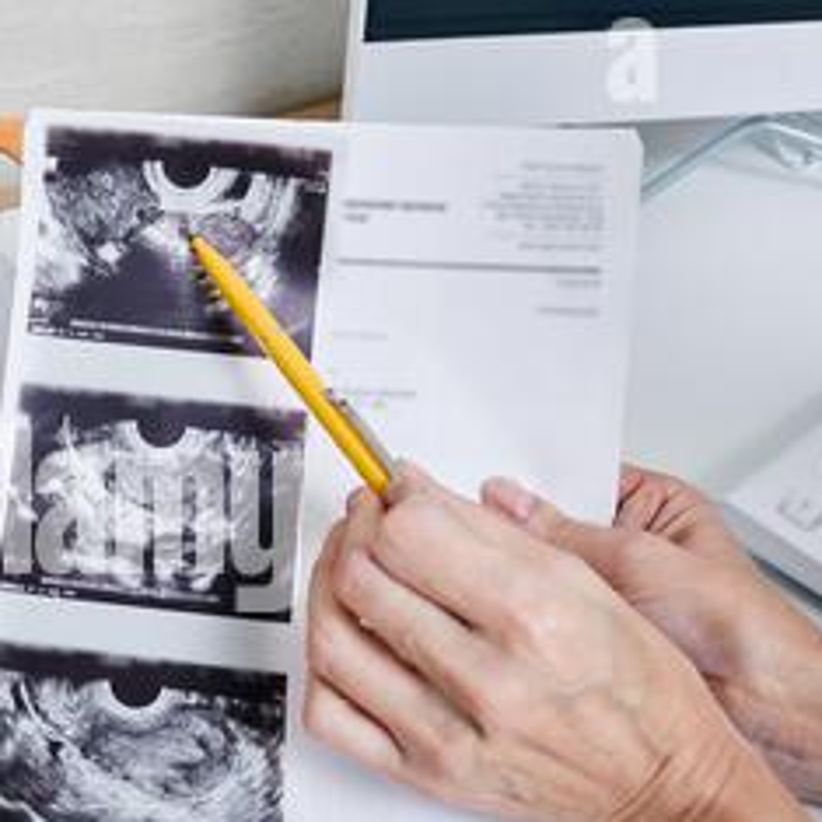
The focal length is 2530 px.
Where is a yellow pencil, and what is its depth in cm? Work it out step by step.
Location: (299, 372)
Opposite edges: (194, 239), (390, 484)
Size in the image = √((390 − 194)² + (484 − 239)²) = 314 px
Real size ≈ 10.5 cm
Distance from the camera = focal length × real size ÷ size in the image = 2530 × 10.5 ÷ 314 = 84.6 cm
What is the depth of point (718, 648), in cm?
86.9
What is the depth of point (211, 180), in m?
0.909
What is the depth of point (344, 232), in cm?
91.2
